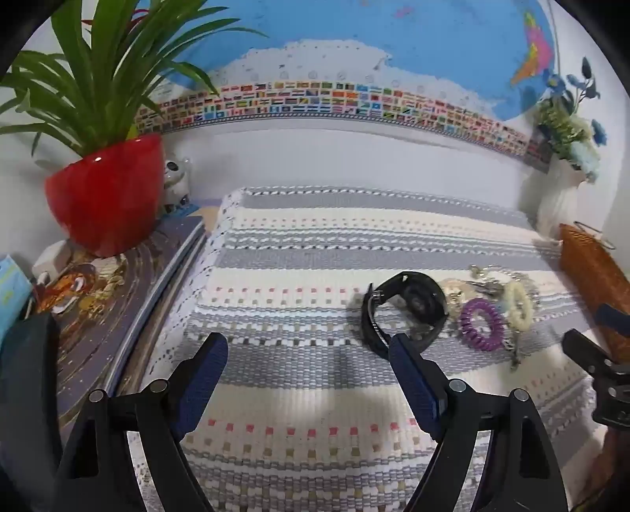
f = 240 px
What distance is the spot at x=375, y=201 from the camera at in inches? 13.5
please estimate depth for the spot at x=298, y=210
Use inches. 12.9
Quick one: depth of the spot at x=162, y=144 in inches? 8.2
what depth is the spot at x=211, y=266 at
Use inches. 9.6
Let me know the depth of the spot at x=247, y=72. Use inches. 10.2
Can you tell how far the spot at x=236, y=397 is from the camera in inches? 5.5
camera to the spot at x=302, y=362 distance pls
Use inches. 6.5
